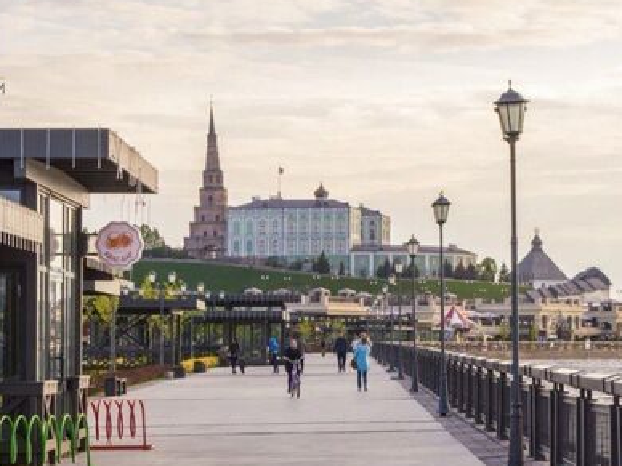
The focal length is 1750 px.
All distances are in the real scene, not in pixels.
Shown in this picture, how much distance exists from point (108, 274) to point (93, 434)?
3036 mm

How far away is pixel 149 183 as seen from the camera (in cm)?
2704

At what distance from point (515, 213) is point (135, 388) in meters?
34.8

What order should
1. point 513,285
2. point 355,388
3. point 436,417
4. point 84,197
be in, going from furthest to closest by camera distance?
point 355,388 → point 436,417 → point 84,197 → point 513,285

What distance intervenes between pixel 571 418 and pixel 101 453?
327 inches

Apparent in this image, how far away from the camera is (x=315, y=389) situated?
2079 inches

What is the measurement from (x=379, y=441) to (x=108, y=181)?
6.36 metres

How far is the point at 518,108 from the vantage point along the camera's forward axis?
78.0ft

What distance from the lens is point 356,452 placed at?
84.7ft

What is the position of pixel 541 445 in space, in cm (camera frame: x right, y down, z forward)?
(309, 286, 2354)

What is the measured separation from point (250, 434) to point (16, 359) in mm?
8248

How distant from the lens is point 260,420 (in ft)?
116

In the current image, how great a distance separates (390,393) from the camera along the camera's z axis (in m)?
49.5

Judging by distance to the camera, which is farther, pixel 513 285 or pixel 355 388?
pixel 355 388

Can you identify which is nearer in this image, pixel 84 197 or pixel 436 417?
pixel 84 197

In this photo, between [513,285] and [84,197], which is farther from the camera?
[84,197]

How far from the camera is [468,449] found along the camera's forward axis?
86.2 feet

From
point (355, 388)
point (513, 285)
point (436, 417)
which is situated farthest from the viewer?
point (355, 388)

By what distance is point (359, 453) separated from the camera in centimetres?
2547

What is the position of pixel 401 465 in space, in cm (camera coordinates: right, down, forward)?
(121, 310, 2335)

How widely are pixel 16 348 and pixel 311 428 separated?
10.3m

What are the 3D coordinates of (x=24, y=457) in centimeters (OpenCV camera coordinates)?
(-374, 293, 2287)

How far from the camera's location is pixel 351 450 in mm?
26206
